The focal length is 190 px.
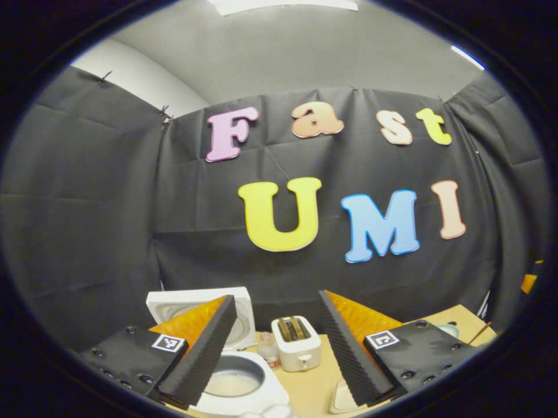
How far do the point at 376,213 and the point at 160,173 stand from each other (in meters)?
1.179

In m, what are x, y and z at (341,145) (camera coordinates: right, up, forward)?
(0.307, 0.354, 0.825)

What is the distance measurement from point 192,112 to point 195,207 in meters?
0.781

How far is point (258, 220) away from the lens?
2.679 ft

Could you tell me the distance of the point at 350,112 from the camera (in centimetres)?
83.7

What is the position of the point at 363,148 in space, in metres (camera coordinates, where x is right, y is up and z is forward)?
(0.416, 0.335, 0.800)

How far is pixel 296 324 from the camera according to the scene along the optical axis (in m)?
0.509

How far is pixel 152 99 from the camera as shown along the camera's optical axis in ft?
4.412

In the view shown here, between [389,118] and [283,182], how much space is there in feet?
2.456

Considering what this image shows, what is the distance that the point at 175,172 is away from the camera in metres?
0.922

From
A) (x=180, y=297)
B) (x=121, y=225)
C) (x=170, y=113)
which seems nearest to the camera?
(x=180, y=297)

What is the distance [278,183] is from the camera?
2.770ft

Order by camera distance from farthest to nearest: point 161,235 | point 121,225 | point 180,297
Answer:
point 161,235, point 121,225, point 180,297

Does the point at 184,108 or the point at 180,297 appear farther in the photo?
the point at 184,108

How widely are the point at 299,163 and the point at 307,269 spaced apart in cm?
54.9

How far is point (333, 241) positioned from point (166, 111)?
1.509m

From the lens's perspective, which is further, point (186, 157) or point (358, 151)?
point (186, 157)

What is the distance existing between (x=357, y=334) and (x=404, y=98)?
4.510 ft

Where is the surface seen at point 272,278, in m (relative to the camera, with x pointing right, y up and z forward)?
(-0.026, -0.353, 0.778)

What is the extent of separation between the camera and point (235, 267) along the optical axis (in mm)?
802

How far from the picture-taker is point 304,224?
78.7 centimetres

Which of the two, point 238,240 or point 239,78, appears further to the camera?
point 239,78

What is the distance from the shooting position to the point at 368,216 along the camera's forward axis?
2.471 feet
